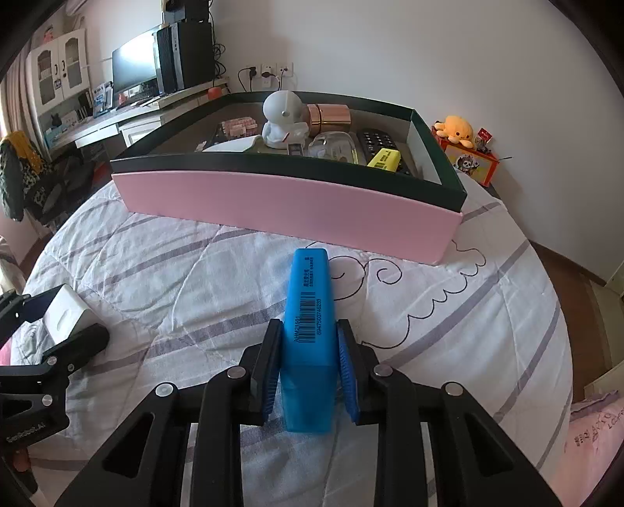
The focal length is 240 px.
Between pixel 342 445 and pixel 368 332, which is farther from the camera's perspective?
pixel 368 332

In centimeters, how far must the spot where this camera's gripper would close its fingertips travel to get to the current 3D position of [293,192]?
8.0

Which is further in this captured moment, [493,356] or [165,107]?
[165,107]

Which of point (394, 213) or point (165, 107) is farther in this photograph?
point (165, 107)

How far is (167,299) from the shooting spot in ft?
0.414

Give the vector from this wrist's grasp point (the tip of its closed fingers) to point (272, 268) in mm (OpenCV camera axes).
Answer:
(-22, -36, 14)

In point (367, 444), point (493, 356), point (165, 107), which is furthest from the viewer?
point (165, 107)

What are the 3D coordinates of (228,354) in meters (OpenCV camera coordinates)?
(-0.039, 0.043, 0.108)

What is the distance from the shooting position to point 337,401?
95mm

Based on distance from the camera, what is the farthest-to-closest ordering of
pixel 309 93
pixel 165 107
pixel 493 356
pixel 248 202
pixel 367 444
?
pixel 165 107 > pixel 309 93 > pixel 248 202 > pixel 493 356 > pixel 367 444

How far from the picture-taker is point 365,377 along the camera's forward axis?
0.073 m

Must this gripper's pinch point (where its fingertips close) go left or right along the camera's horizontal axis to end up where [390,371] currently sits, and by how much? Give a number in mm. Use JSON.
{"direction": "right", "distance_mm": 28}

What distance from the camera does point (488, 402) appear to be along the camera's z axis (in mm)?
85

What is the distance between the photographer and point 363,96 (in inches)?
35.86

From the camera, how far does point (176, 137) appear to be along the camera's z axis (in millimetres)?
215

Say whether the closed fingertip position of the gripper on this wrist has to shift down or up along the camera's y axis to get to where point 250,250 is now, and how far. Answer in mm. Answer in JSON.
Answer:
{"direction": "up", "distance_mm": 47}

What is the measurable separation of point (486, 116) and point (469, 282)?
124.7 cm

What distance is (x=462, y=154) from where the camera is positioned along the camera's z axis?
80.5 cm

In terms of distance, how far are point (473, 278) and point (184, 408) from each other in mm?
179

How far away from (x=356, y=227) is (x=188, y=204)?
12.2 cm

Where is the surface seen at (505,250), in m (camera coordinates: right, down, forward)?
(0.174, -0.015, 0.158)

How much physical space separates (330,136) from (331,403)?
17.0 cm

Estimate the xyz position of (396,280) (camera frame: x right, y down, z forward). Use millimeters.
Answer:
(54, 8, 138)

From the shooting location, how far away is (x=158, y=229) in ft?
0.543

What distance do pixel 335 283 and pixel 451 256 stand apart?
0.092 meters

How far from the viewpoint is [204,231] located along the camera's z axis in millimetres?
163

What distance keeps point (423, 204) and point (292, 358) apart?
103mm
